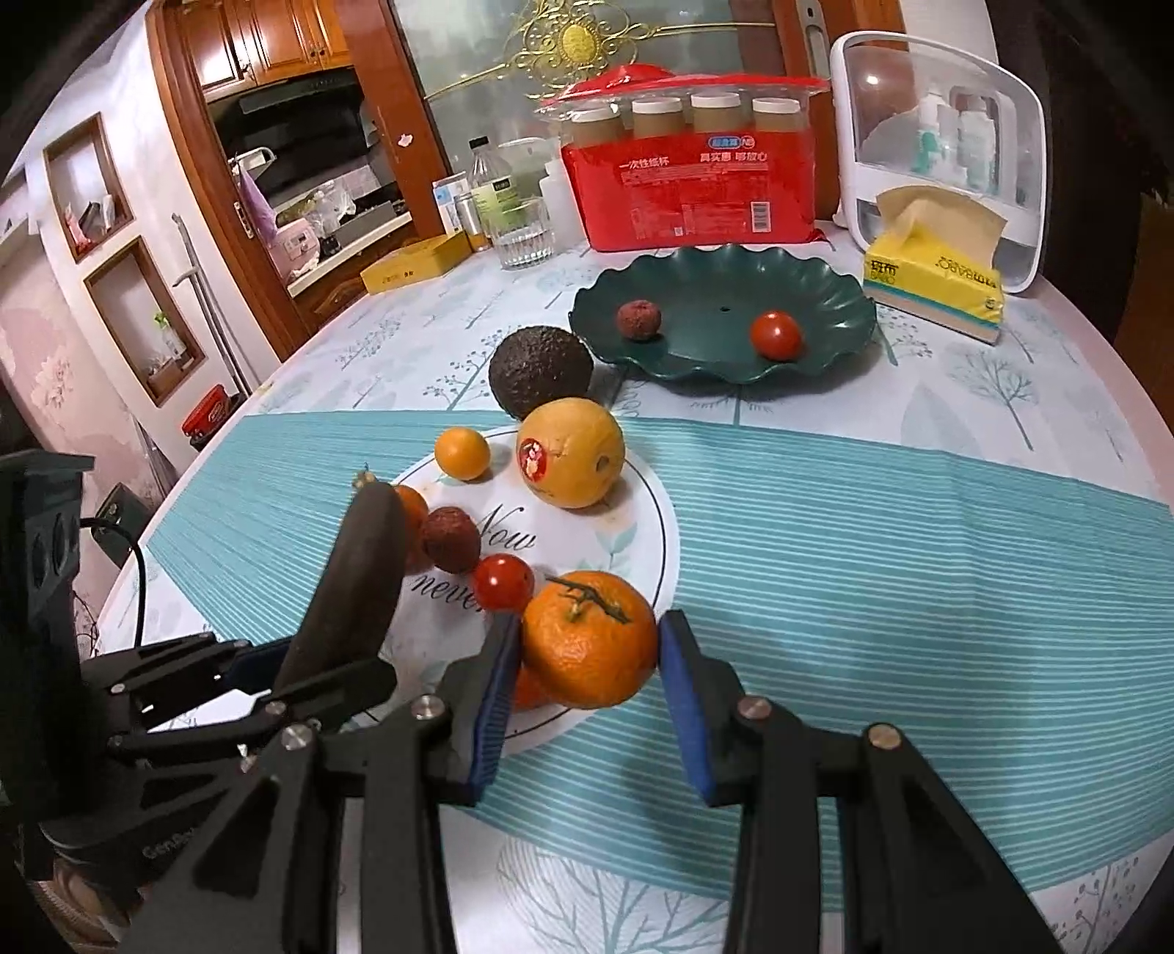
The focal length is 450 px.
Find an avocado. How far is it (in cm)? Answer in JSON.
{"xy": [540, 371], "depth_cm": 24.3}
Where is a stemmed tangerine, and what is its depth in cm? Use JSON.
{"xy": [588, 639], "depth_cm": 10.7}
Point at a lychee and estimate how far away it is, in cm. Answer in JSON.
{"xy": [639, 320], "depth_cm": 30.3}
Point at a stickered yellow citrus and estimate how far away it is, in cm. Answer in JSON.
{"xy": [571, 452], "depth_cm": 20.1}
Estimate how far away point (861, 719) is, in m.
0.132
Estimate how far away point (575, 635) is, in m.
0.108
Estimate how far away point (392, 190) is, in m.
1.578
